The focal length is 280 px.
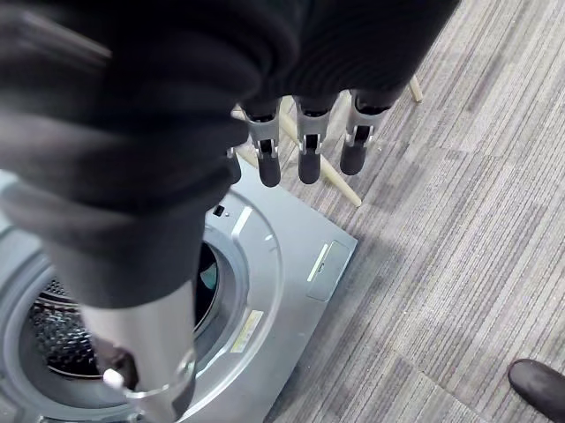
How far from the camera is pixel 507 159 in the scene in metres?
0.534

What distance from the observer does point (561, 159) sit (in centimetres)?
48.2

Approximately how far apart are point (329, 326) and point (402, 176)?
38.0 cm

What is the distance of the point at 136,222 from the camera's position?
0.054 metres

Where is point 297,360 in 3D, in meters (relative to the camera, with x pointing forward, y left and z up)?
(0.610, -0.060, -0.298)

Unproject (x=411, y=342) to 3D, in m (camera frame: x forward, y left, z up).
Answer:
(0.519, -0.265, -0.219)

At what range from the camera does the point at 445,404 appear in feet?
1.530

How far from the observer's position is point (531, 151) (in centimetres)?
51.4

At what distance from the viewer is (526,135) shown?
0.528 metres

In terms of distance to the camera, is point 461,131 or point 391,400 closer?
point 391,400

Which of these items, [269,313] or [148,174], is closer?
[148,174]

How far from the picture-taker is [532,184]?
49.7 cm

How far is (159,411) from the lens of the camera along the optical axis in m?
0.081

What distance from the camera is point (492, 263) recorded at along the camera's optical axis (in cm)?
49.2

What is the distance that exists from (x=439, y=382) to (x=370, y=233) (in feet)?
1.002

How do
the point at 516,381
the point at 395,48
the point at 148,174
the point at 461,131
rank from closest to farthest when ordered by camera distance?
the point at 148,174
the point at 395,48
the point at 516,381
the point at 461,131

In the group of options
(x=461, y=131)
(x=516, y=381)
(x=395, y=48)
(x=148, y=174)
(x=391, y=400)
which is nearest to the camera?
(x=148, y=174)

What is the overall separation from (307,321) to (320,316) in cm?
6.6

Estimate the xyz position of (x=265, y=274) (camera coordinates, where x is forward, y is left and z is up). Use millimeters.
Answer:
(465, 7, -84)

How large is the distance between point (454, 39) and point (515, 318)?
0.671 m

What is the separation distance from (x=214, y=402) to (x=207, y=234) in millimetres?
326

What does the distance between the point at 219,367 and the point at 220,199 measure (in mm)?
493

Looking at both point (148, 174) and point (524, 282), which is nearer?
point (148, 174)
